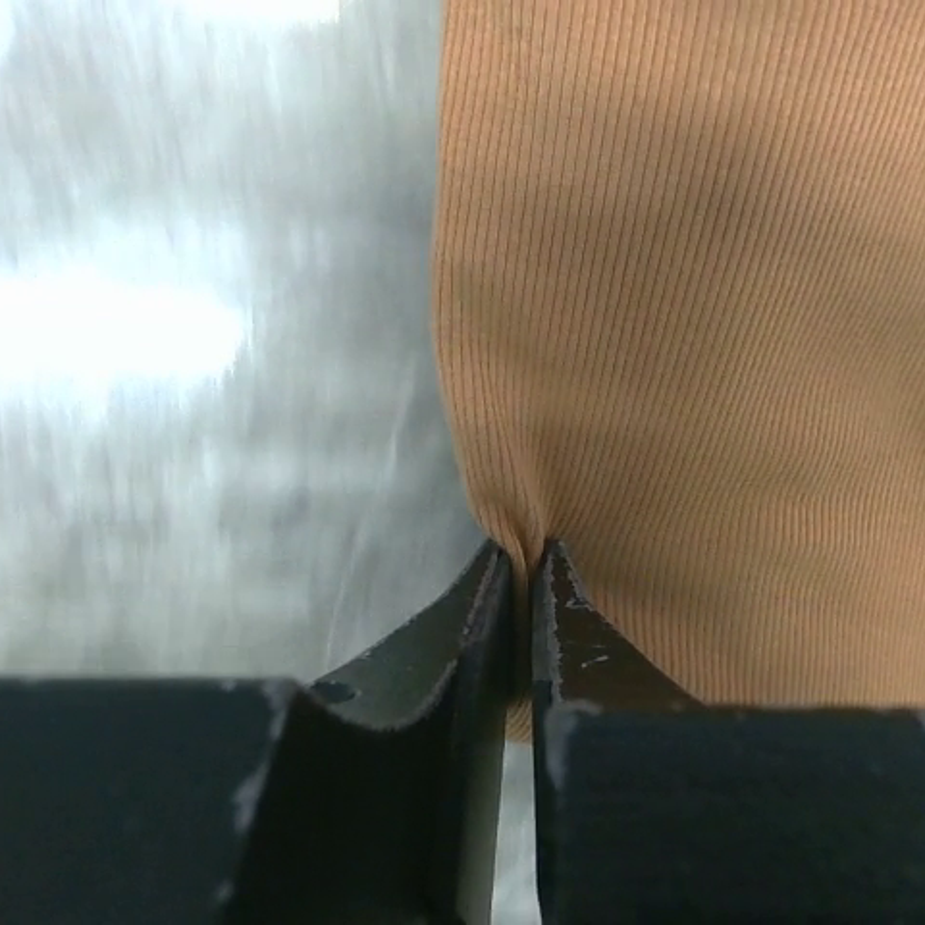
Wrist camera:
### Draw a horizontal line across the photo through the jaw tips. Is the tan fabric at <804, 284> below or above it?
Above.

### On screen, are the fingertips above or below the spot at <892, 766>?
Above.

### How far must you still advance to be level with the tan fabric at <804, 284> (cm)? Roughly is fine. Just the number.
3

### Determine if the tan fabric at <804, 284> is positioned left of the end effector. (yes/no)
No.

